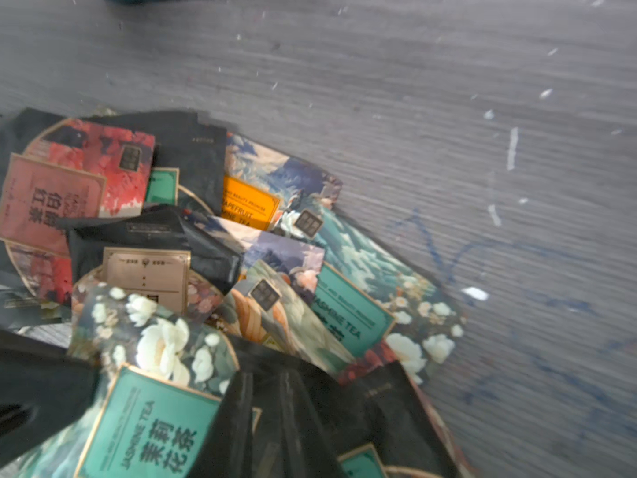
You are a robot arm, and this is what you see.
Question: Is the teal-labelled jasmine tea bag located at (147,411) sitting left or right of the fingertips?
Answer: Left, that's it.

